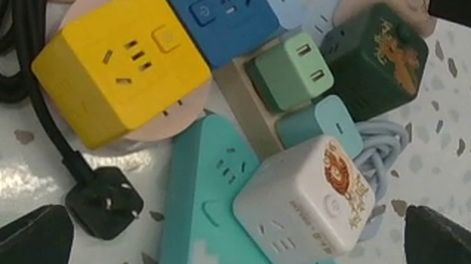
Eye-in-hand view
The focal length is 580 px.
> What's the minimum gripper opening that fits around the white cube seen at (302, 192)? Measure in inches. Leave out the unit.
2.9
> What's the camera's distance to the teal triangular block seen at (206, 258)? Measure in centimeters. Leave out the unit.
32.8
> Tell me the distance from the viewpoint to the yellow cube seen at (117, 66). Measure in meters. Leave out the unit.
0.277
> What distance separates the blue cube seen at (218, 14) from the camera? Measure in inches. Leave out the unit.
12.5
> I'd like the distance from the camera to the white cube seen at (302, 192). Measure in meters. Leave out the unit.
0.315
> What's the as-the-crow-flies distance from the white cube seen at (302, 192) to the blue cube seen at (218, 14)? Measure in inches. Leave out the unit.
4.2
